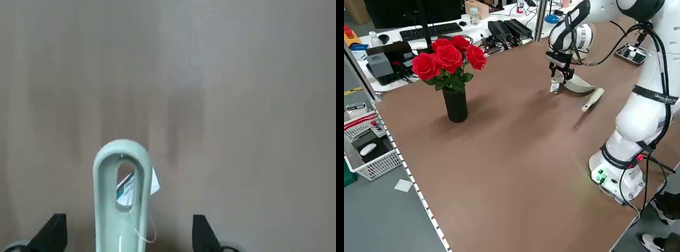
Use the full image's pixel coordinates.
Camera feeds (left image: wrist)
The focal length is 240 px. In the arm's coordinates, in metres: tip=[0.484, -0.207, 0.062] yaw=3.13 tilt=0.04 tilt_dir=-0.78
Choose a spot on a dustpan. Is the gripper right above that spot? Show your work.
Dustpan: pixel (119, 226)
Going straight down, the gripper lands at: (130, 220)
Gap right in the picture: about -0.006 m
Gap up in the picture: about -0.003 m
Picture right, in the arm's axes = (cos(yaw), sin(yaw)) = (cos(3.13), sin(3.13)) = (-1.000, 0.012)
Picture up, in the arm's axes = (-sin(yaw), cos(yaw)) = (-0.012, -1.000)
Move = gap right * picture right + gap up * picture up = -0.006 * (-1.000, 0.012) + (-0.003) * (-0.012, -1.000) = (0.006, 0.003) m
Target = tip + move = (0.484, -0.207) + (0.006, 0.003) = (0.490, -0.204) m
Distance to move = sqrt(0.006^2 + 0.003^2) = 0.007 m
Lined up (within 0.02 m)? 0.007 < 0.02, so yes
